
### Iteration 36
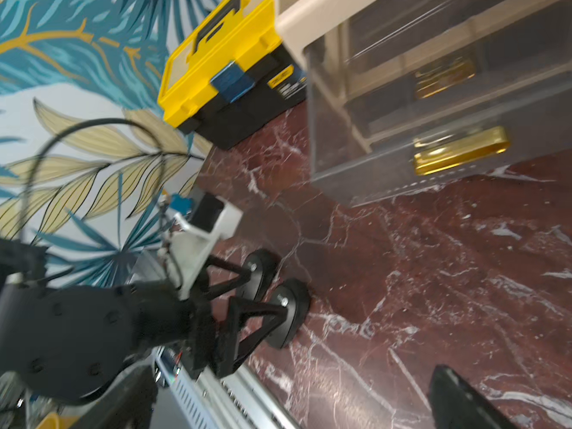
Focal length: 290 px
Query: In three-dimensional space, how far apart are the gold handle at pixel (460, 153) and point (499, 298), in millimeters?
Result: About 208 mm.
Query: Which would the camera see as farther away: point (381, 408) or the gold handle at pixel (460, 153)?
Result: Point (381, 408).
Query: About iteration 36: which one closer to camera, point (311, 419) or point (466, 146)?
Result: Point (466, 146).

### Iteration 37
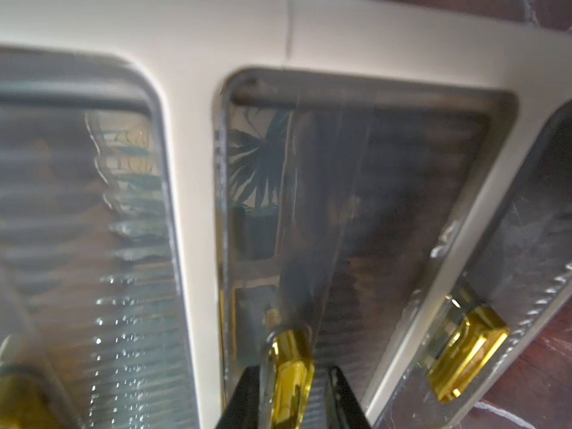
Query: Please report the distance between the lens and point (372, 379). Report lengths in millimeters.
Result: About 115 mm.
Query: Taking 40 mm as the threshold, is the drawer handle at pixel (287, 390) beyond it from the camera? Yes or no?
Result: Yes.
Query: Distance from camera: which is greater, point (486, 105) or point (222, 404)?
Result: Point (222, 404).

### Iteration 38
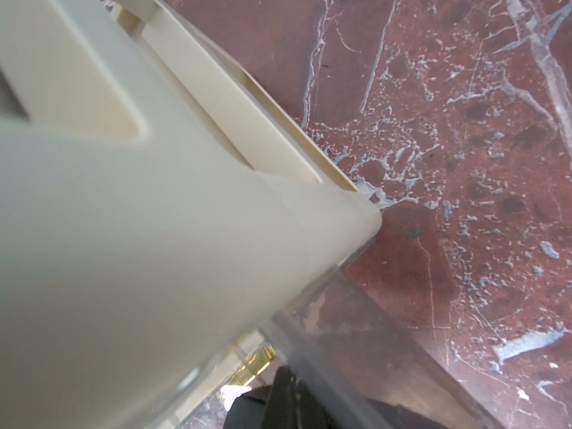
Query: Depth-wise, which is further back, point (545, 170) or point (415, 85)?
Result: Point (415, 85).
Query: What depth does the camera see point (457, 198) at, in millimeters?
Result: About 171 mm.

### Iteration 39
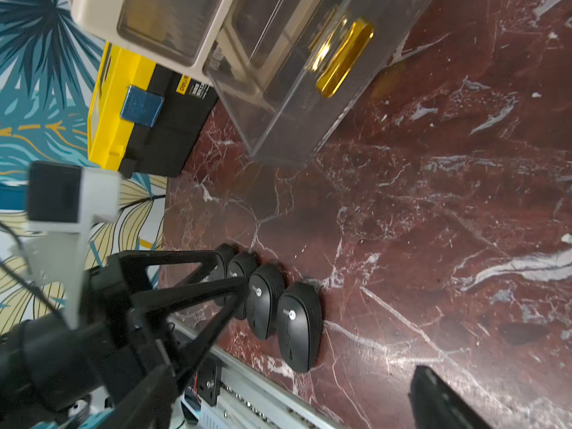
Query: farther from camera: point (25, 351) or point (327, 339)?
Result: Point (327, 339).
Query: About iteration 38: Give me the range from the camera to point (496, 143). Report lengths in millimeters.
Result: About 162 mm.

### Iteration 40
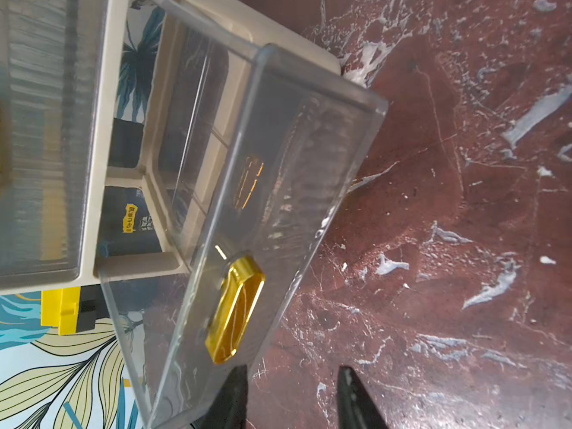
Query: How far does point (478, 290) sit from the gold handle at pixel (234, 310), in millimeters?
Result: About 136 mm.
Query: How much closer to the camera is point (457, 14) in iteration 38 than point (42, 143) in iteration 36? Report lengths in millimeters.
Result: 436 mm.
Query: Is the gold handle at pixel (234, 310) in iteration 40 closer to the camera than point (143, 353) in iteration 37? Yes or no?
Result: No.
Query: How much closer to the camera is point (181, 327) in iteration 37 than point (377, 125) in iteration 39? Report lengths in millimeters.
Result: 236 mm.
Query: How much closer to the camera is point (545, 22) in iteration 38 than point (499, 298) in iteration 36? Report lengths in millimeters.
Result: 142 mm.
